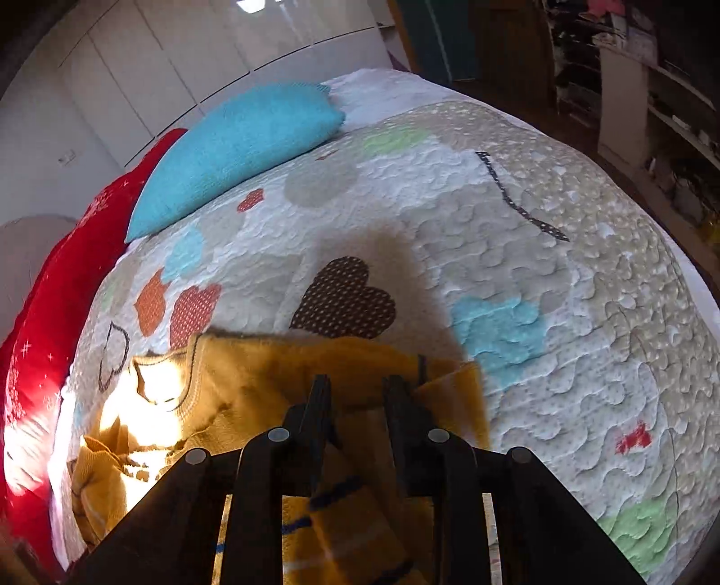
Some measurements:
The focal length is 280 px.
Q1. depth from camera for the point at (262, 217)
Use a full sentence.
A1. The point at (262, 217) lies at roughly 28.9cm from the camera.

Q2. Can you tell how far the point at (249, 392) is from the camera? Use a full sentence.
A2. The distance between the lens and the point at (249, 392) is 14.5cm.

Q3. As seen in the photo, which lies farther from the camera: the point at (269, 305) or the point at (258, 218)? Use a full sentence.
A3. Of the point at (269, 305) and the point at (258, 218), the camera is farther from the point at (258, 218).

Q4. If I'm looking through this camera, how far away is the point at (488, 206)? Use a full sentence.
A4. The point at (488, 206) appears at a camera distance of 18.5cm.

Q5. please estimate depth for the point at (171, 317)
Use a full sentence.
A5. The point at (171, 317) sits 27.1cm from the camera.

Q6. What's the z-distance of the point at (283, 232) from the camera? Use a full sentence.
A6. The scene depth at the point at (283, 232) is 26.1cm.

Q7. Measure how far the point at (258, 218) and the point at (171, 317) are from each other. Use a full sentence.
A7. The point at (171, 317) lies at a distance from the point at (258, 218) of about 15.4cm.

